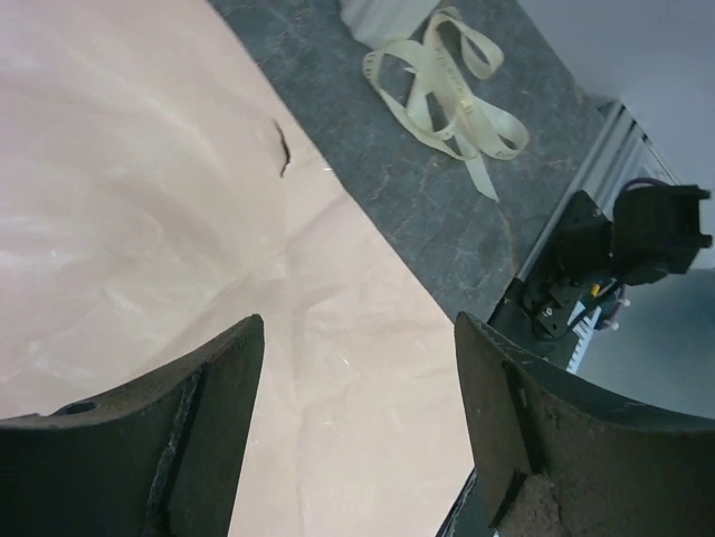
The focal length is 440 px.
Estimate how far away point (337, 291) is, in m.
0.383
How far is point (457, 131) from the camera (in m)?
0.470
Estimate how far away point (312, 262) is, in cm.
37.7
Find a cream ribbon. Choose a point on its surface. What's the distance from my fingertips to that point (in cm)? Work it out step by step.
Where the fingertips would meet: pixel (359, 325), depth ≈ 14.9 cm
Cream ribbon: pixel (483, 128), depth ≈ 48.8 cm
Ahead = object depth − fingertip depth = 48.8 − 14.9 = 33.9 cm
Right of the fingertips ≈ 13.5 cm
Down from the fingertips ≈ -17.8 cm
Straight-line distance = √(ahead² + right² + down²) = √(33.9² + 13.5² + (-17.8)²) = 40.6 cm
